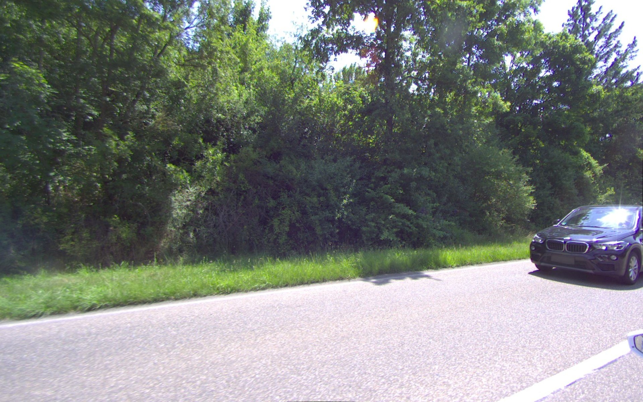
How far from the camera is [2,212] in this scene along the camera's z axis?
788cm

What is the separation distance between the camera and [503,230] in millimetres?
16805

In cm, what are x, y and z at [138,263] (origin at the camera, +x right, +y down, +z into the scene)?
(-472, 147, 838)

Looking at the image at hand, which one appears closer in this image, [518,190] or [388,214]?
[388,214]

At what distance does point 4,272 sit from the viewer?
7.22 metres

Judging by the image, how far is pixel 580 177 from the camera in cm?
2137

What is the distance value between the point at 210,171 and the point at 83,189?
12.3 ft

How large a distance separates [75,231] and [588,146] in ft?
112

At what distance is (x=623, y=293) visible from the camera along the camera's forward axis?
5800 mm

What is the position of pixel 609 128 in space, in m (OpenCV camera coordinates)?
(24.34, -6.17, 28.12)

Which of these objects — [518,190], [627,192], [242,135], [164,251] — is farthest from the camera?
[627,192]

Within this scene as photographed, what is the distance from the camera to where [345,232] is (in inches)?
462

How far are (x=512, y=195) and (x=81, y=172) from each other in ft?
57.9

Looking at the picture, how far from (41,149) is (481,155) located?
661 inches

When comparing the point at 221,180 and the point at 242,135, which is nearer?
the point at 221,180

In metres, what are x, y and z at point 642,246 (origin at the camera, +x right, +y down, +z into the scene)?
(6.97, 0.91, 7.22)

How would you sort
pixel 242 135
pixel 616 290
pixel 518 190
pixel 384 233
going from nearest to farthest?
pixel 616 290 < pixel 384 233 < pixel 242 135 < pixel 518 190

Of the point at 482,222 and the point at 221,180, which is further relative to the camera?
the point at 482,222

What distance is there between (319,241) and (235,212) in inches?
116

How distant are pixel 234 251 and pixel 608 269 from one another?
9794 mm

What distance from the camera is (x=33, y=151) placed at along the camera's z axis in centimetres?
851

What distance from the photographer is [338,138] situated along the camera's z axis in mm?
14643

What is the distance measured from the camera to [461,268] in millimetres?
7751
